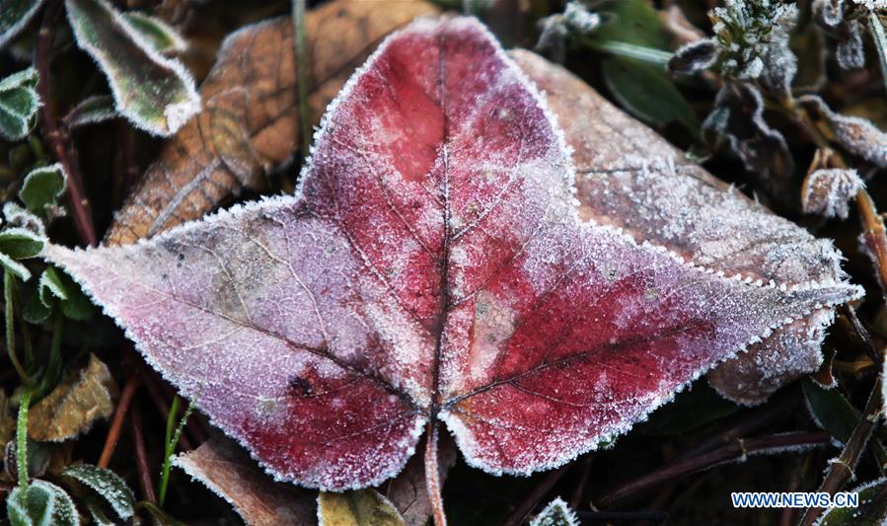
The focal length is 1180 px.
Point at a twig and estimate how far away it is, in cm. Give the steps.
Location: (715, 459)
Edges: (599, 500), (828, 433)
Size in pixels = sqrt((828 - 599)^2 + (500 - 433)^2) = 239 px
Actual size: about 2.8 cm
Distance from the camera = focal length * actual size / size in pixels = 1180 * 2.8 / 239 = 13.8 cm
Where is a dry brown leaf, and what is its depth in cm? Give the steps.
Location: (689, 222)
Edges: (520, 50), (819, 364)
Size in pixels = sqrt((819 - 520)^2 + (364 - 50)^2) = 434 px
Actual size: about 5.0 cm
Distance from the camera = focal length * actual size / size in pixels = 1180 * 5.0 / 434 = 13.6 cm
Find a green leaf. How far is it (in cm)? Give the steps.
Location: (647, 93)
Edges: (603, 63), (699, 127)
Size in pixels = sqrt((699 - 603)^2 + (127 - 63)^2) = 115 px
Actual size: about 1.5 cm
Distance from the camera = focal length * actual size / size in pixels = 1180 * 1.5 / 115 = 15.4 cm
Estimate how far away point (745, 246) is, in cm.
13.4
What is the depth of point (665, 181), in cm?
13.9
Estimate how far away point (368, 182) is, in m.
0.128
